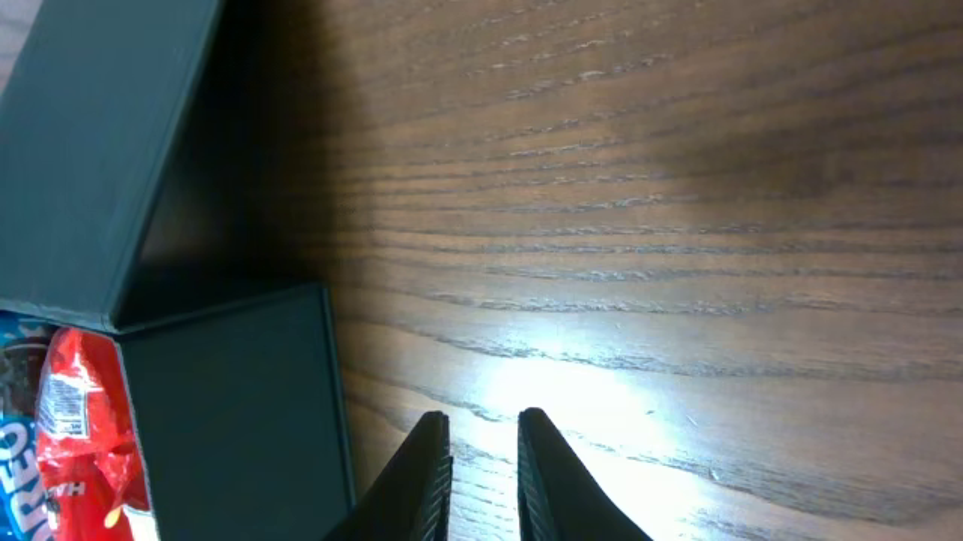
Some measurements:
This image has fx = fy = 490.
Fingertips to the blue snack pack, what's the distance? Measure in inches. 10.1 inches.
